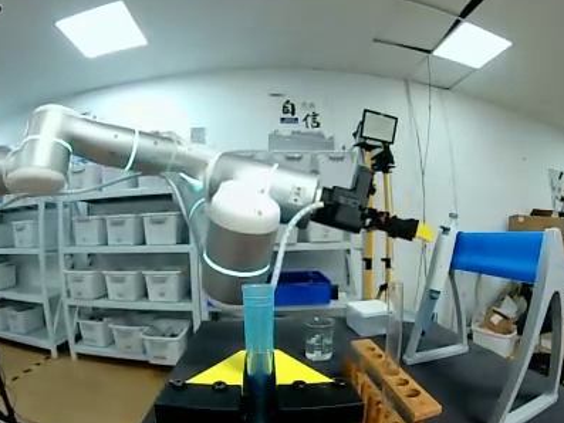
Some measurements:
Of the spot at (397, 312) and the spot at (293, 266), the one nearer the lens is the spot at (397, 312).
The straight-line distance between the spot at (391, 68) and the spot at (81, 290) is 3.43m.
The spot at (26, 115) lies at roughly 2.48m from the camera.
Measured from the camera, the spot at (43, 294) is 1.82m away.
The camera sees the spot at (391, 68) at a depth of 2.65m.
The camera sees the spot at (81, 290) at a depth of 1.88m.
The straight-line distance between the spot at (293, 266) and the spot at (26, 115) is 3.56m.
The distance from the camera to the spot at (313, 115) is 2.70m.
